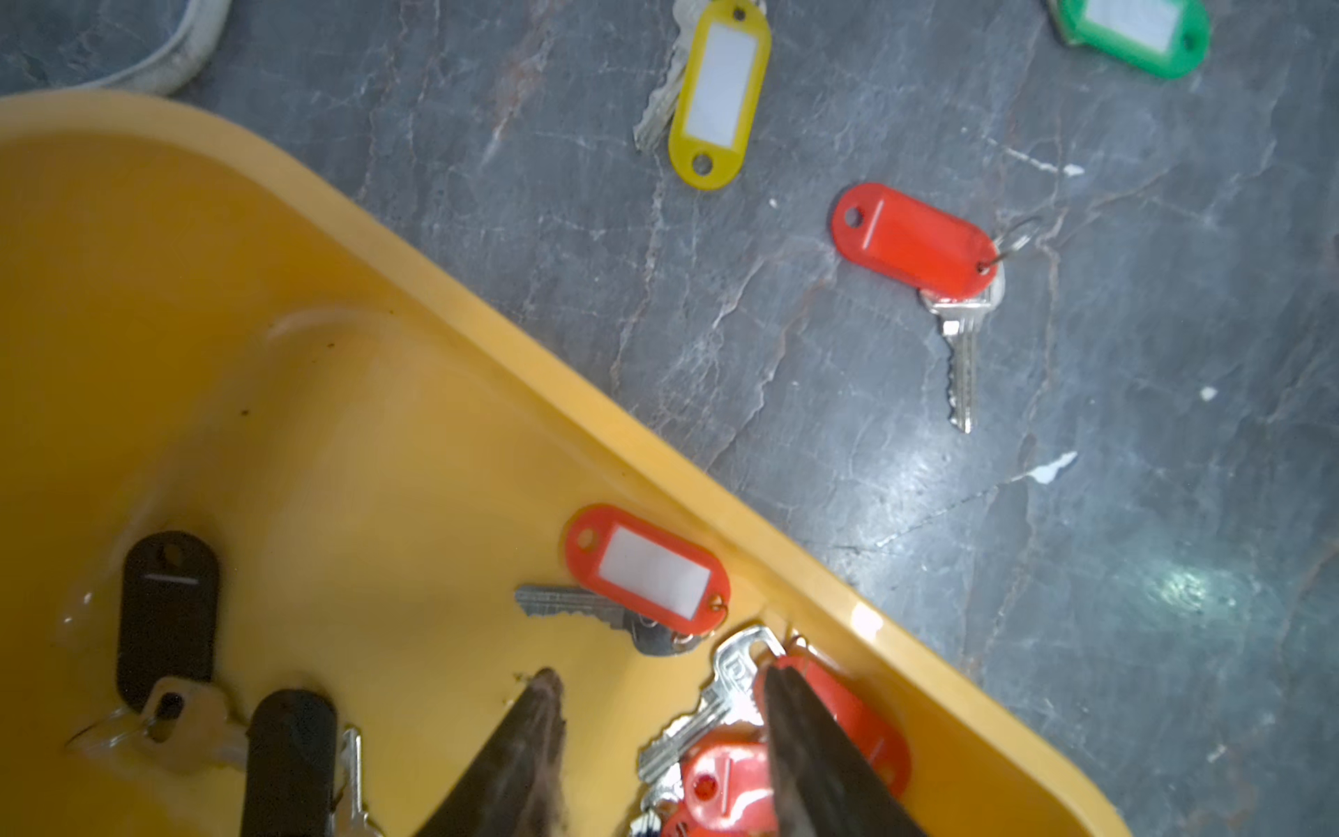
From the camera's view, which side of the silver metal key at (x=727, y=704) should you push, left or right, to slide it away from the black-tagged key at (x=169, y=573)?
left
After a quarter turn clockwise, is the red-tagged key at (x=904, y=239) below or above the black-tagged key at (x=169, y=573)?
below
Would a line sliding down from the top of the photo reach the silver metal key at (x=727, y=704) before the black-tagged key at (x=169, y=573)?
no
